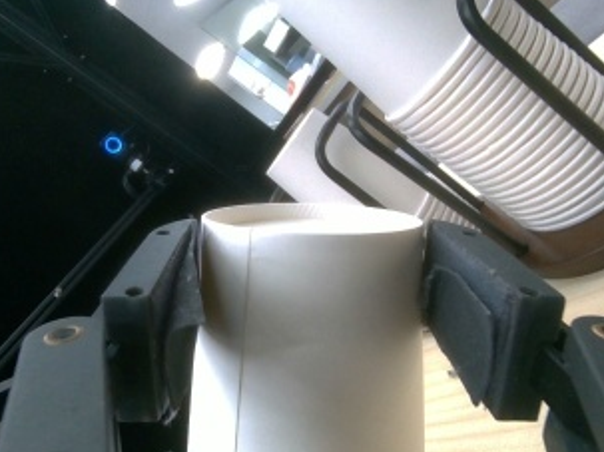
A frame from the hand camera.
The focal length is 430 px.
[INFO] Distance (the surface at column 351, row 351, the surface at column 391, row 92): 15.3 centimeters
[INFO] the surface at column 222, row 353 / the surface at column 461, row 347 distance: 4.7 centimeters
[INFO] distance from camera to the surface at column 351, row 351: 8.4 centimeters
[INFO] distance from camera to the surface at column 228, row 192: 159.4 centimeters
